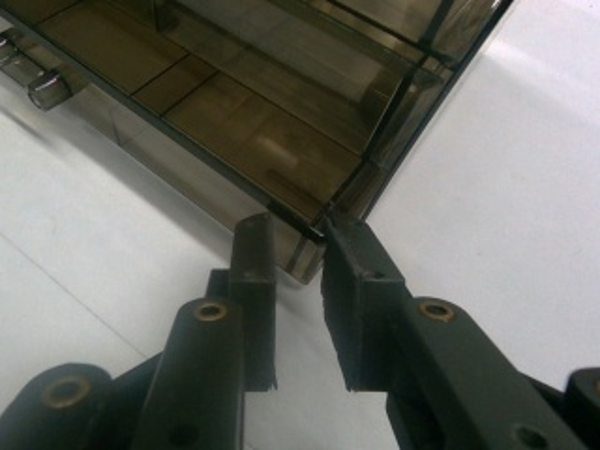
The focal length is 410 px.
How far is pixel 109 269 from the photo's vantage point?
4.72 inches

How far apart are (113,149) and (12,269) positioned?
52 mm

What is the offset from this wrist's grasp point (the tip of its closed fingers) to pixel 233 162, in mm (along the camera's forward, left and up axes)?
(26, 21, 28)

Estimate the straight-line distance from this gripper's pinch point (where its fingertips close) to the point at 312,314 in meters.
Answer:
0.023

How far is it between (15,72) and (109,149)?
0.036 metres

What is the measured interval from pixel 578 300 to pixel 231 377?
0.139m

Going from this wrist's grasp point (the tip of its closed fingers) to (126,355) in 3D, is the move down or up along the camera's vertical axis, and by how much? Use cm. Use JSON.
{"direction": "down", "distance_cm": 3.0}

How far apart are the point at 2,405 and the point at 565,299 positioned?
175 millimetres

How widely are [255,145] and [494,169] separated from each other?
9.6 cm

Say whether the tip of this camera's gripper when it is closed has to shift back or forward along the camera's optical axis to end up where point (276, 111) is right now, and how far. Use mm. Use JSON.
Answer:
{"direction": "forward", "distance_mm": 45}

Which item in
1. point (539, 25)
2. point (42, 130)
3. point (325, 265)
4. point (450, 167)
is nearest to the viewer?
point (325, 265)

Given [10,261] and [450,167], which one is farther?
[450,167]

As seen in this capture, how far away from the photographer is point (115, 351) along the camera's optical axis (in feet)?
0.359

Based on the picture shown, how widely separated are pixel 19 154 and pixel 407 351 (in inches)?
5.48

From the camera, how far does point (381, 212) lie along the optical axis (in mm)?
149

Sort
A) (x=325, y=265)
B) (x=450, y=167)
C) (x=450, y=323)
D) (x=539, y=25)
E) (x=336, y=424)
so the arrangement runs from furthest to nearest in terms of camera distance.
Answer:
(x=539, y=25) > (x=450, y=167) > (x=336, y=424) > (x=325, y=265) > (x=450, y=323)

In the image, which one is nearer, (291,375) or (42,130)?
(291,375)

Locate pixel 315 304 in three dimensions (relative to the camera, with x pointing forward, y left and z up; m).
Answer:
(0.119, -0.004, -0.023)

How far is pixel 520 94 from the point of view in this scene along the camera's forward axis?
0.197 m

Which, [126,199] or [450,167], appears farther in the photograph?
[450,167]

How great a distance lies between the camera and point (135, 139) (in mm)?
114

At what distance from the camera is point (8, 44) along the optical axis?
0.114 meters

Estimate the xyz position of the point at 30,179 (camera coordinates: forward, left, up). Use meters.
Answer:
(0.129, 0.090, 0.015)

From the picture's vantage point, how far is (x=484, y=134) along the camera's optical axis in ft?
0.588

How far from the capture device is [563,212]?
0.544 feet

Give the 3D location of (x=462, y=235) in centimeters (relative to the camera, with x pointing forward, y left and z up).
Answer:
(15.1, -5.7, -0.4)

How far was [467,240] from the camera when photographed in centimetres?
15.0
